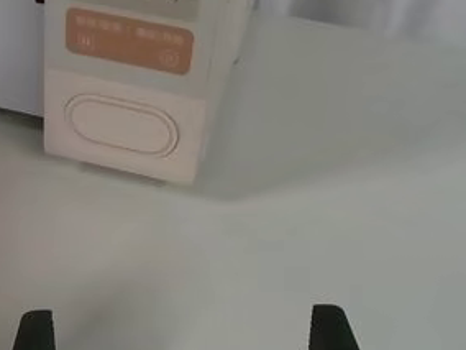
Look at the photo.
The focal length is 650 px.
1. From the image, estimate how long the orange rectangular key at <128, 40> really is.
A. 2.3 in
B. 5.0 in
A
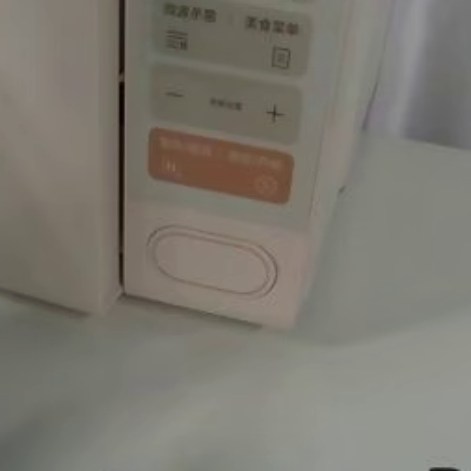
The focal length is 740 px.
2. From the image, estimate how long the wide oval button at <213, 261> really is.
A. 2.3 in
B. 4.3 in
A
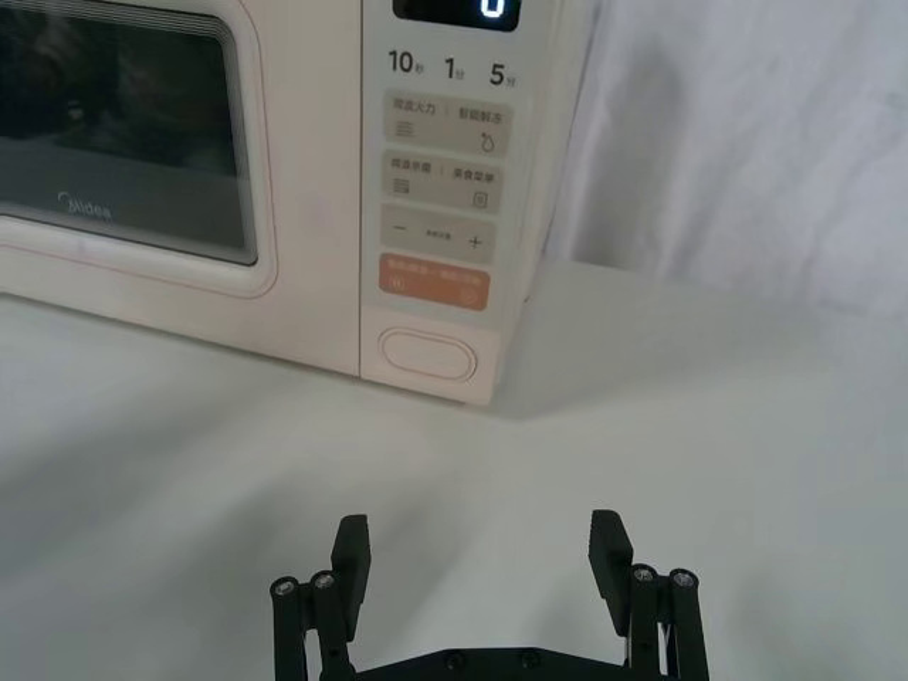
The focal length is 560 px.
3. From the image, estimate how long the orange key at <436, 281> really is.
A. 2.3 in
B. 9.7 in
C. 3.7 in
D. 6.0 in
A
